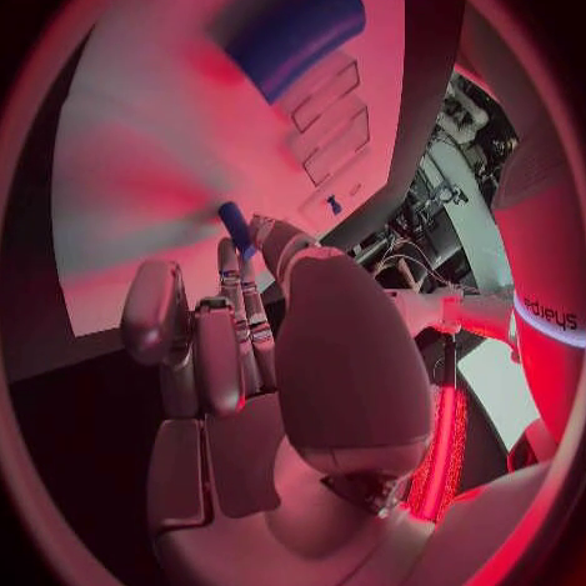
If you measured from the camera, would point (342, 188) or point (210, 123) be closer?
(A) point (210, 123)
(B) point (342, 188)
(A) point (210, 123)
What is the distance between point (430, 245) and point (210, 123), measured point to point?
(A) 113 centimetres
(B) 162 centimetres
(B) 162 centimetres
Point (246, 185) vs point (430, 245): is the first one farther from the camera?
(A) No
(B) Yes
(A) No
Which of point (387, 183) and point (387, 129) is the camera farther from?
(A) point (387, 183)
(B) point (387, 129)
(A) point (387, 183)
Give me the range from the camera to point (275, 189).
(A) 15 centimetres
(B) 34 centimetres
(A) 15 centimetres
